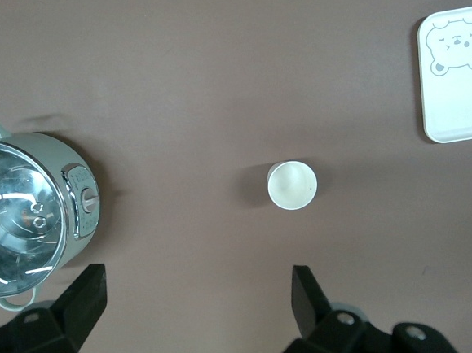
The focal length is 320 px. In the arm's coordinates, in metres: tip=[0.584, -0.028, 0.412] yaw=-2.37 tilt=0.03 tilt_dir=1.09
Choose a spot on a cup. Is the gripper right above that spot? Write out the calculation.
Cup: pixel (291, 180)
Spot straight below the gripper: (220, 174)
Error right in the image ~ 0.114 m
Error up in the image ~ 0.001 m
Image right, in the arm's axes = (cos(yaw), sin(yaw)) = (cos(-2.37), sin(-2.37)) = (-0.717, -0.697)
Image up, in the arm's axes = (-sin(yaw), cos(yaw)) = (0.697, -0.717)
Move = error right * image right + error up * image up = 0.114 * (-0.717, -0.697) + 0.001 * (0.697, -0.717) = (-0.081, -0.080) m
New position = tip + move = (0.584, -0.028) + (-0.081, -0.080) = (0.503, -0.108) m
Length of the move = sqrt((-0.081)**2 + (-0.080)**2) = 0.114 m
Lined up (within 0.02 m)? 0.114 >= 0.02, so no
